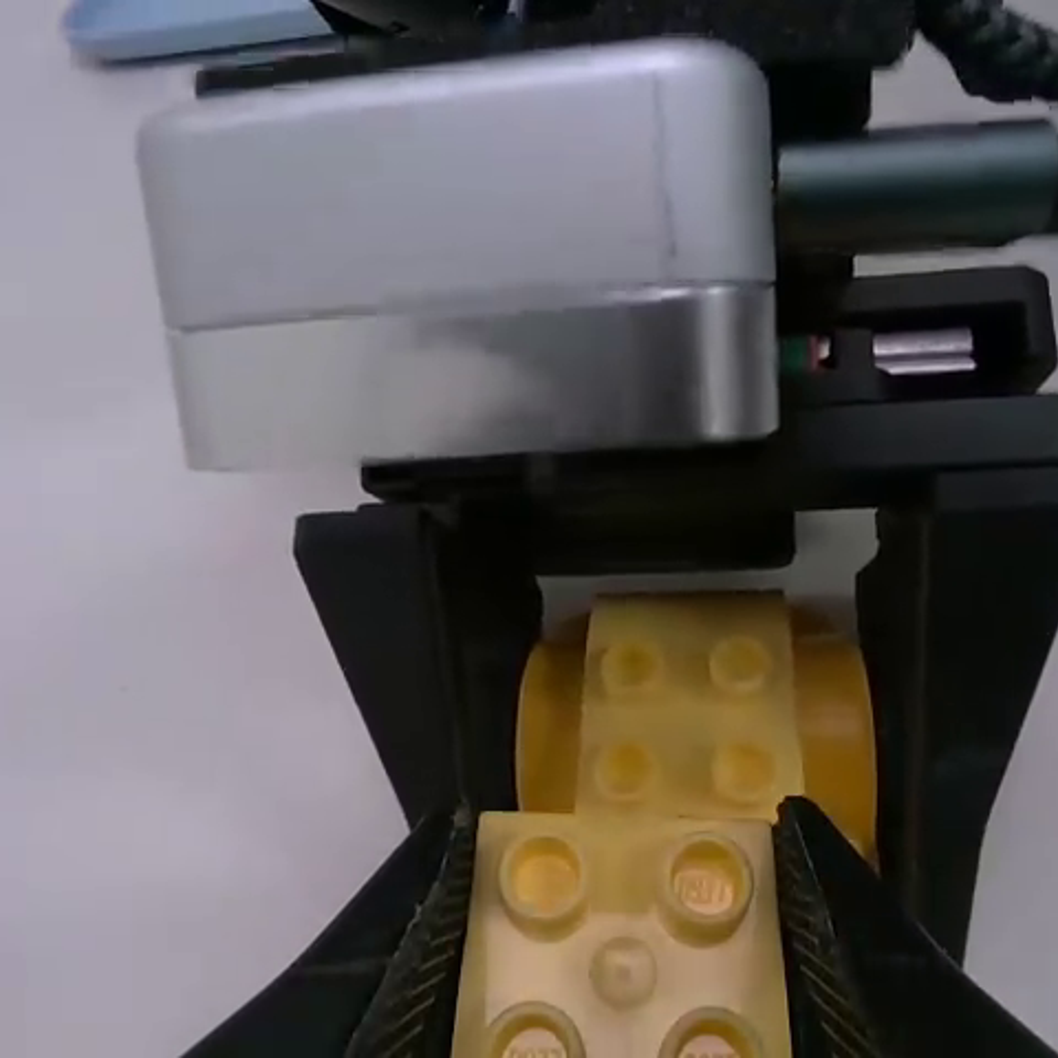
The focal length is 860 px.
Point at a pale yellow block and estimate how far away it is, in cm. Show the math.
Position in the image: (686, 682)
Edges: (583, 706), (794, 706)
Span in the image = 794 - 583 = 211 px
True span ≈ 2.8 cm
Depth = focal length × true span / span in the image = 860 × 2.8 / 211 = 11.4 cm
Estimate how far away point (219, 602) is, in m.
0.197
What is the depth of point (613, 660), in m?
0.120
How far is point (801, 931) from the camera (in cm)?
7.6
